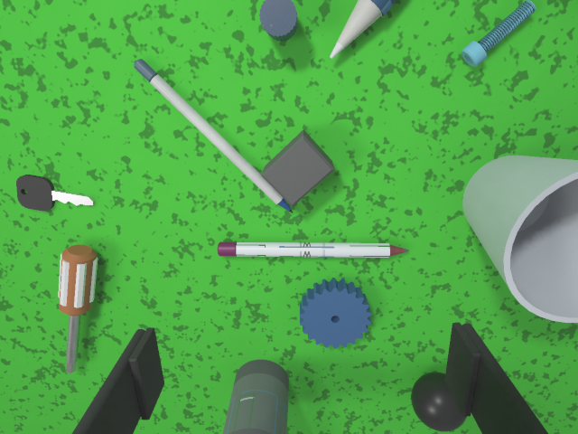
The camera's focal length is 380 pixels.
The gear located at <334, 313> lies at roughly 0.27 metres from the camera.
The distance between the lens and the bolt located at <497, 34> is 0.21 metres.
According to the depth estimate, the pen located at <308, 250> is 0.26 metres from the camera.
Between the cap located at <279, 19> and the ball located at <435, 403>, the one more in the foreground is the cap.
